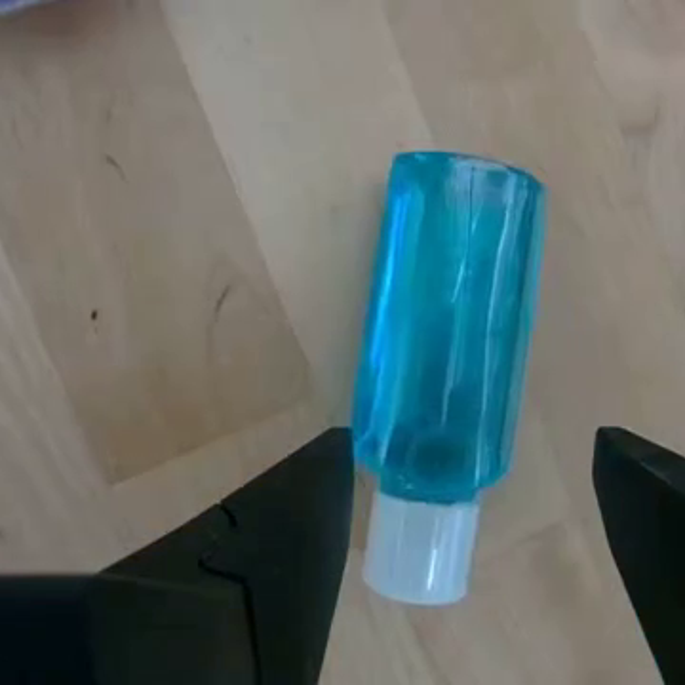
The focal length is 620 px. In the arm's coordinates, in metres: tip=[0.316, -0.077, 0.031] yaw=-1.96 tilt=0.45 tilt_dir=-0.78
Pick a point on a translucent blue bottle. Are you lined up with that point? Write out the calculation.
Translucent blue bottle: at (448, 358)
Spot straight below the gripper: (460, 444)
Gap right in the picture ~ -0.002 m
Gap up in the picture ~ 0.016 m
Picture right, in the arm's axes = (cos(yaw), sin(yaw)) = (cos(-1.96), sin(-1.96)) = (-0.379, -0.925)
Picture up, in the arm's axes = (-sin(yaw), cos(yaw)) = (0.925, -0.379)
Move = gap right * picture right + gap up * picture up = -0.002 * (-0.379, -0.925) + 0.016 * (0.925, -0.379) = (0.016, -0.004) m
Goal = tip + move = (0.316, -0.077) + (0.016, -0.004) = (0.332, -0.081) m
Length of the move = sqrt(0.016**2 + (-0.004)**2) = 0.016 m
Lined up (within 0.02 m)? 0.016 < 0.02, so yes
